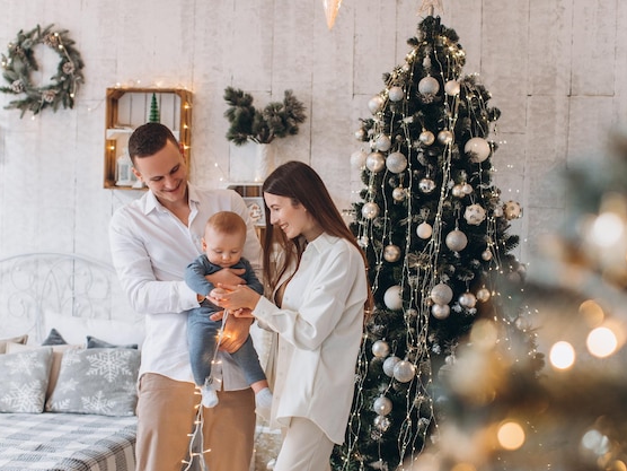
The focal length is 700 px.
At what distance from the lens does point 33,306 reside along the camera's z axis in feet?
15.3

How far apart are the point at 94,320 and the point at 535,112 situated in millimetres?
2946

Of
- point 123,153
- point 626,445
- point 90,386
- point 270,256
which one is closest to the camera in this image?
point 626,445

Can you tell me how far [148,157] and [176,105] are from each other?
231cm

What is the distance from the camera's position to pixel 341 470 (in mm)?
3336

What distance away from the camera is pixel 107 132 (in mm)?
4492

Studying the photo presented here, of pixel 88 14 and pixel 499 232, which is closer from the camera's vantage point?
pixel 499 232

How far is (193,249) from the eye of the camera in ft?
8.13

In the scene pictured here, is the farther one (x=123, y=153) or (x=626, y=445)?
(x=123, y=153)

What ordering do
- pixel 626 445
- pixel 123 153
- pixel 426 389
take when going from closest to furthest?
pixel 626 445 → pixel 426 389 → pixel 123 153

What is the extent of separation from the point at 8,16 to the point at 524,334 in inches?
153

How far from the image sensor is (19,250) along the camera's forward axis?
4724 millimetres

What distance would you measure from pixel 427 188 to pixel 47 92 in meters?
2.75

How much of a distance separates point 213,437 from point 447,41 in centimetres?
209

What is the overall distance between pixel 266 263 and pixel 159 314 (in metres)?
0.42

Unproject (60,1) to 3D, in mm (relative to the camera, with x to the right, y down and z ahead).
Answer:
(-1662, -1532, 4638)

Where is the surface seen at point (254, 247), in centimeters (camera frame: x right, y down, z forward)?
(-22, 5, 256)

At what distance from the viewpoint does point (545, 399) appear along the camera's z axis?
63 cm

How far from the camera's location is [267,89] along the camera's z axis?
14.4 ft

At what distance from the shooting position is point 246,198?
4315mm

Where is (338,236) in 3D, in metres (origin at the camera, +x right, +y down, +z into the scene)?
(0.08, 0.00, 2.33)

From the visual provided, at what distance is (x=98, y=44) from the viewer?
461 centimetres

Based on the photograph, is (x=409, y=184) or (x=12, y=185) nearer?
(x=409, y=184)
